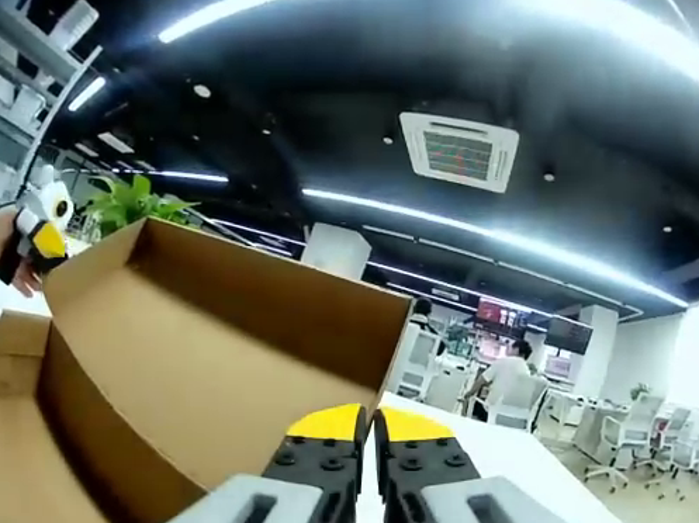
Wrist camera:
farther object (point [149, 120] | point [547, 335]) - point [149, 120]
point [477, 104] depth estimate - 1.87 metres
point [307, 130] z distance from camera - 2.95 metres
greater camera distance (point [265, 97], point [450, 83]) - point [265, 97]
point [289, 37] camera range - 1.77 metres
3D dist point [450, 83] to point [547, 335] - 2.76 metres
point [149, 120] → point [477, 104] length - 4.47 metres
